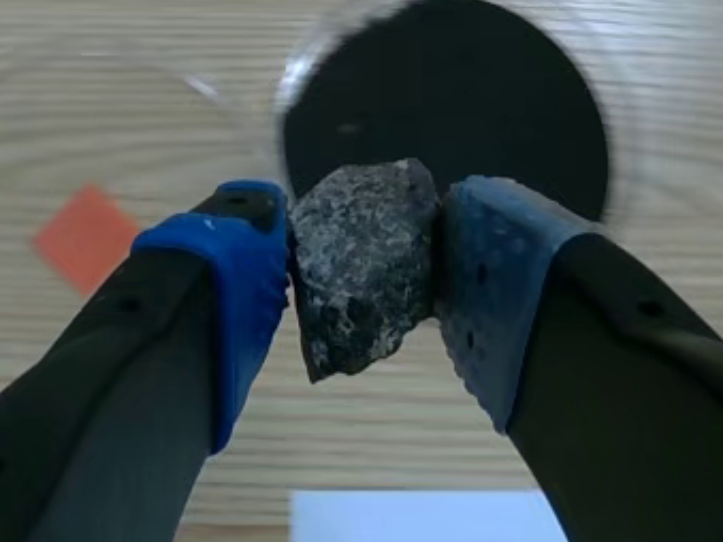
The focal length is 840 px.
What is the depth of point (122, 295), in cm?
10.4
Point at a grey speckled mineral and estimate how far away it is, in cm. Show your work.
Pixel: (355, 248)
Opposite edges: (293, 277), (433, 262)
Span in pixels = √((433 − 293)² + (277 − 262)²) = 141 px
True span ≈ 2.3 cm
Distance from the camera = focal length × true span / span in pixels = 840 × 2.3 / 141 = 13.7 cm
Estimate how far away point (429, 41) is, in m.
0.219
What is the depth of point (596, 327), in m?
0.103
